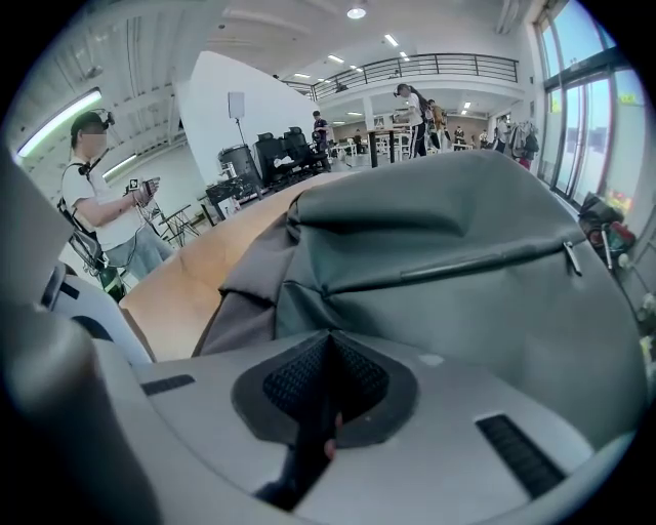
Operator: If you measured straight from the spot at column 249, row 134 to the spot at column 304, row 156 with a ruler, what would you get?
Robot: approximately 132.7 cm
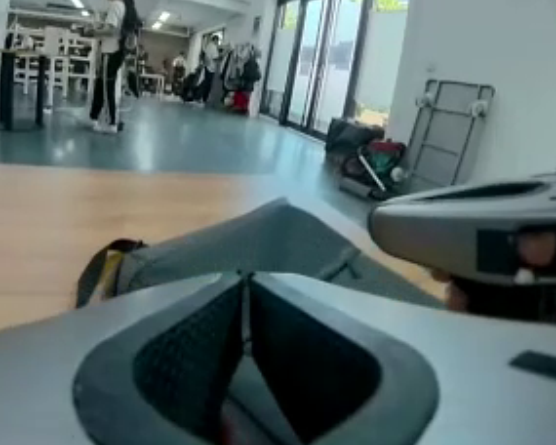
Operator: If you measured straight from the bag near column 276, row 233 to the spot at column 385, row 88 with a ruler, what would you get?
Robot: approximately 362.2 cm
